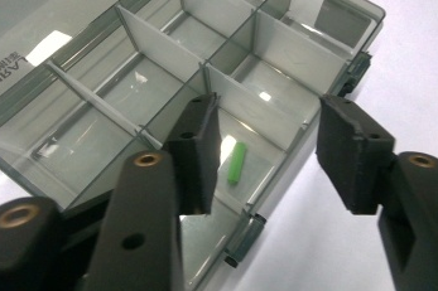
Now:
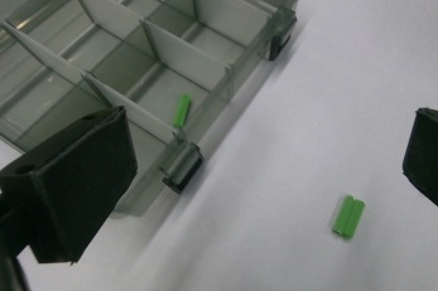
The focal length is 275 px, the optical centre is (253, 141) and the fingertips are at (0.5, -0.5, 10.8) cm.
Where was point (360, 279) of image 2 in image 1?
out of view
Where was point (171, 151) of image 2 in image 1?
[238, 230]
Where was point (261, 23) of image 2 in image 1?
[336, 69]
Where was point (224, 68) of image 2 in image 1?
[297, 127]
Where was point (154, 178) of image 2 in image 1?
[217, 259]
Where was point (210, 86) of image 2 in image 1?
[276, 139]
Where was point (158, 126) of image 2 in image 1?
[231, 201]
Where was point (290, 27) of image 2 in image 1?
[364, 72]
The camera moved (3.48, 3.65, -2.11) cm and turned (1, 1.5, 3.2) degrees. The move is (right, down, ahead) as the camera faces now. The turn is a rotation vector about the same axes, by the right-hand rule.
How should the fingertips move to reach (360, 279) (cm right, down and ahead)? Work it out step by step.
Same point in image 1: out of view, so can't triangulate
Depth by eye: about 16.0 cm
Right of the camera = (x - centre x) * depth / focal length = (360 - 253) * 16.0 / 275 = 6.2 cm
Down from the camera = (y - centre y) * depth / focal length = (279 - 141) * 16.0 / 275 = 8.0 cm
From the fingertips = (right, down, depth) - fingertips = (6.2, 8.0, 16.0) - (0.5, -0.5, 10.8) = (5.7, 8.5, 5.2) cm
Between the fingers? no
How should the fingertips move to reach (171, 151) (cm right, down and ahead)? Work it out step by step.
Same point in image 1: (238, 230)
Lens distortion: small
With the camera's turn undone = (238, 230) rotated by (-1, -1.5, -3.2) degrees = (236, 236)
Shift in y = 236 - 151 = 85 px
Pixels from centre = 236 - 141 = 95 px
Depth = (focal length * move down - pixels from centre * move ahead) / shift = (275 * 3.65 - 95 * (-2.11)) / 85 = (1003.75 - (-200.45)) / 85 = 1204.2 / 85 = 14.2 cm
Right of the camera = (x - centre x) * depth / focal length = (171 - 253) * 14.2 / 275 = -4.2 cm
Down from the camera = (y - centre y) * depth / focal length = (151 - 141) * 14.2 / 275 = 0.5 cm
From the fingertips = (right, down, depth) - fingertips = (-4.2, 0.5, 14.2) - (0.5, -0.5, 10.8) = (-4.7, 1.0, 3.4) cm
Between the fingers? no
